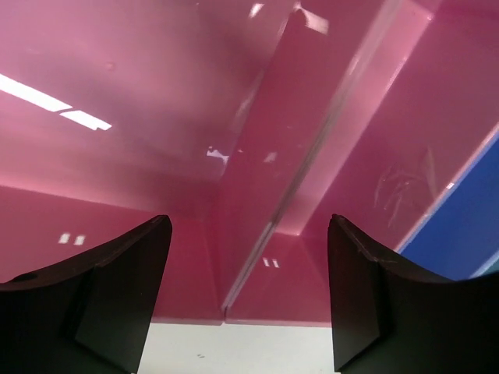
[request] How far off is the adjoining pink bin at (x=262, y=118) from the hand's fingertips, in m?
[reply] 0.053 m in a straight line.
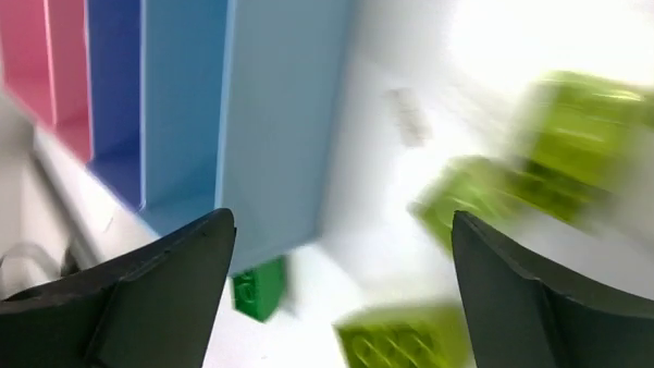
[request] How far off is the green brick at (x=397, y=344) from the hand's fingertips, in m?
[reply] 0.088 m in a straight line.
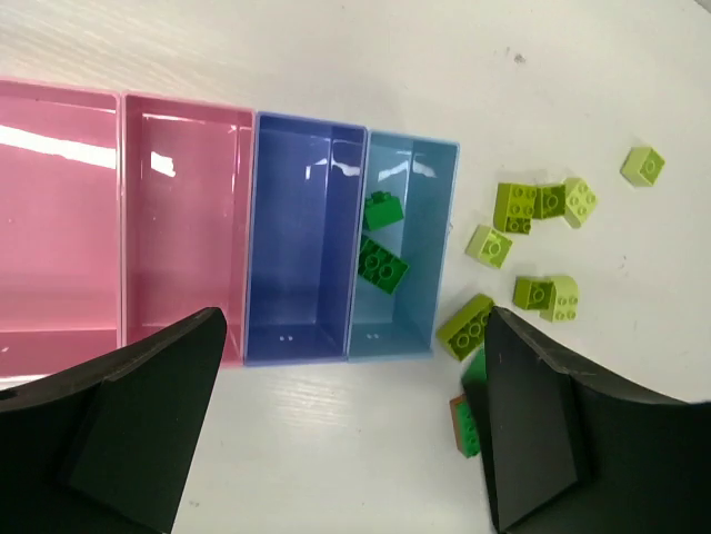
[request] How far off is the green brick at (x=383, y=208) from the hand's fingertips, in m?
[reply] 0.213 m in a straight line.
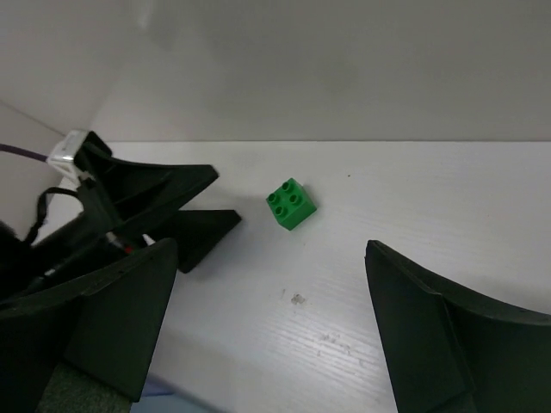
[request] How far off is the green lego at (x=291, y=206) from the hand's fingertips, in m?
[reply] 0.140 m in a straight line.
